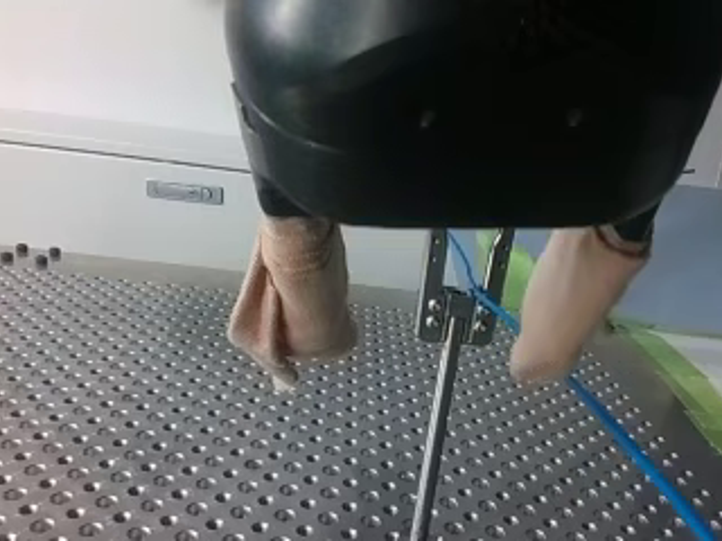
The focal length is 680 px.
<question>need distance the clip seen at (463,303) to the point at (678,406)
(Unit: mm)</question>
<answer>303 millimetres</answer>
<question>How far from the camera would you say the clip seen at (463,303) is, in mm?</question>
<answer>264 millimetres</answer>
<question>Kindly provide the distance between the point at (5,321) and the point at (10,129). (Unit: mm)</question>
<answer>709 millimetres</answer>
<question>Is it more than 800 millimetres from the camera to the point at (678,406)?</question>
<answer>no</answer>
